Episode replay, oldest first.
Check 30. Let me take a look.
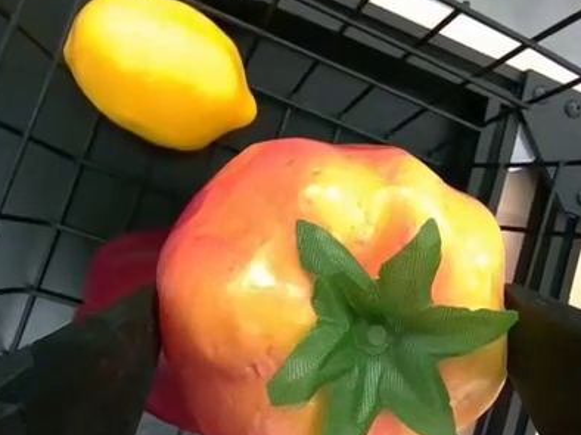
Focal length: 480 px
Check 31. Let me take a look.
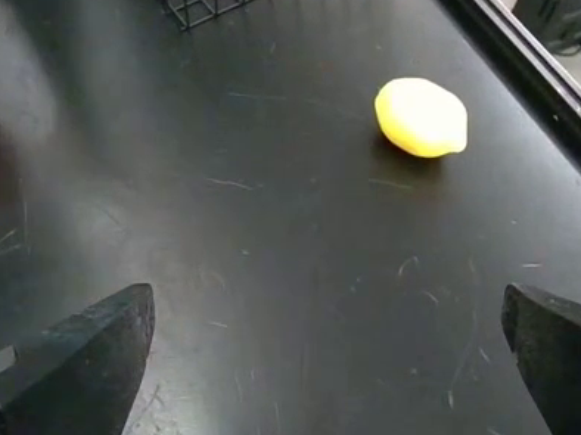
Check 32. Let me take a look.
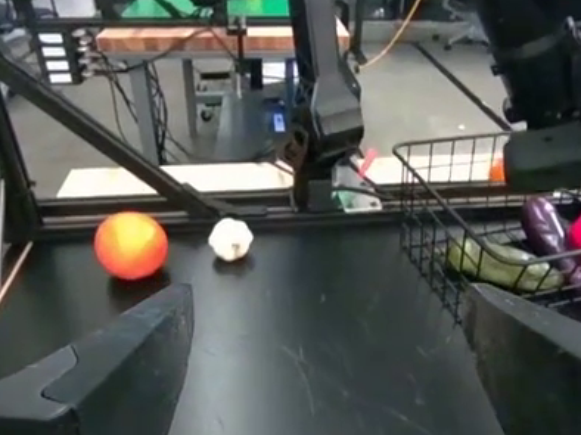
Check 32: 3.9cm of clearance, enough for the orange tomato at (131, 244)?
No

